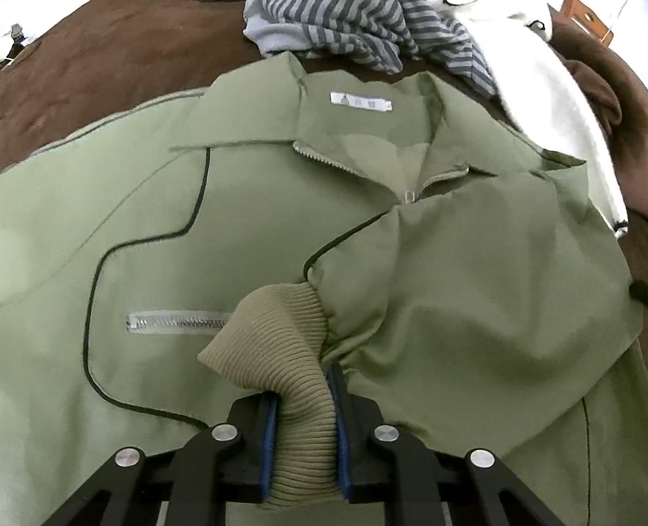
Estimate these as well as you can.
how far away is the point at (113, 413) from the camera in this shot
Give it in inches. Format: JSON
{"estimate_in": 4.3}

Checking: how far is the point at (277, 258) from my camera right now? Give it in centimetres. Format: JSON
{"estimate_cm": 16.9}

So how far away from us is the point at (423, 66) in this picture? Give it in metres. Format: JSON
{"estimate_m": 0.381}

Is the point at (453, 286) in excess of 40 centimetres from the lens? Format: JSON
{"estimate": false}

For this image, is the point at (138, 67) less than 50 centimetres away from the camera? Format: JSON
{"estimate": true}

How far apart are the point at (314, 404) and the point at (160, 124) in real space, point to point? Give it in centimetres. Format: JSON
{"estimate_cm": 23.5}

